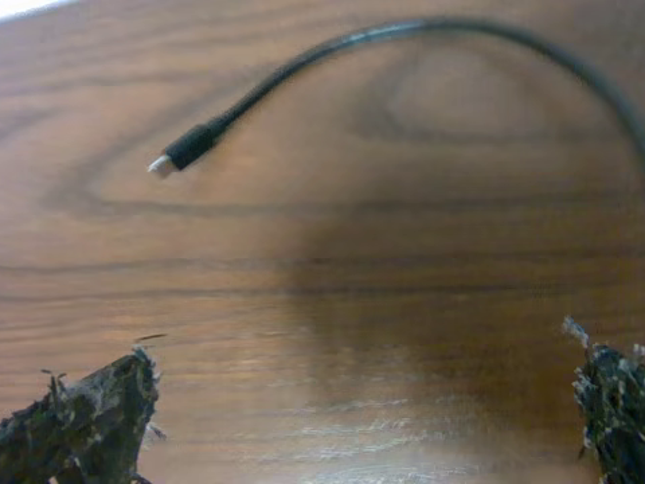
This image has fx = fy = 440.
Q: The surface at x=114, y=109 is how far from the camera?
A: 19.7 centimeters
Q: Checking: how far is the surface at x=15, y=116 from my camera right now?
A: 21.6 centimeters
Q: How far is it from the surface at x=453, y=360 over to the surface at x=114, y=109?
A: 17.4 centimeters
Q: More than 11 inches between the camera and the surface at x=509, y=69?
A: no
